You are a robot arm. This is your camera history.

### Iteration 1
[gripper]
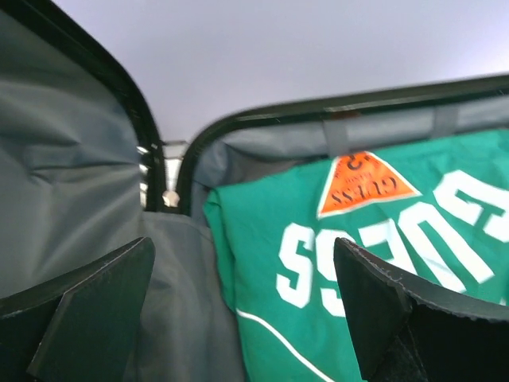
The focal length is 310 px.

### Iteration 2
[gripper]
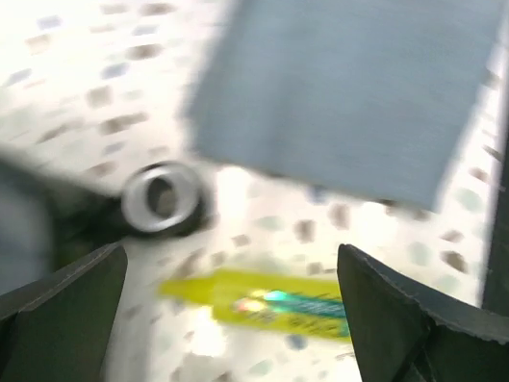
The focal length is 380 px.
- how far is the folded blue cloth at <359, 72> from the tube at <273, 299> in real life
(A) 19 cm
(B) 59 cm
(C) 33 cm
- A
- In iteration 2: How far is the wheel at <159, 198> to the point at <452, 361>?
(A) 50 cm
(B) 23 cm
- B

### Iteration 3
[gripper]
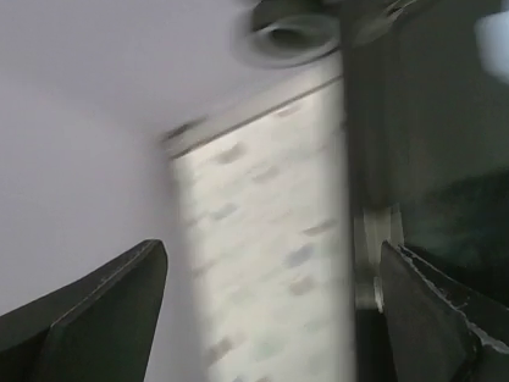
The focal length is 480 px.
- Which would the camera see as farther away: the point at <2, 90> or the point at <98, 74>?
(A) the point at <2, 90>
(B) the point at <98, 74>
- B
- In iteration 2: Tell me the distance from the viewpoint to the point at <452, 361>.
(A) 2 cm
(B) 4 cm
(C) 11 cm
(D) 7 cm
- D
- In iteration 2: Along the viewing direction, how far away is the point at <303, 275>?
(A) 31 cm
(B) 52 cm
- A
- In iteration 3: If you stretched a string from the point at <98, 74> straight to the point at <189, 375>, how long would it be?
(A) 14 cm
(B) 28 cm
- B
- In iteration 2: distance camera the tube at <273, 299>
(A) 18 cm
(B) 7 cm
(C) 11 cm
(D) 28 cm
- D
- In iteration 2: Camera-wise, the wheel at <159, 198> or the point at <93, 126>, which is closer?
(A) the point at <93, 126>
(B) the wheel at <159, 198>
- B
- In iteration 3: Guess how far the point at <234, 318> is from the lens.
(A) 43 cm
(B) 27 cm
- A
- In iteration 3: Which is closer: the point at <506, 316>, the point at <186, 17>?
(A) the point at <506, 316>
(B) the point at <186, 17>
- A
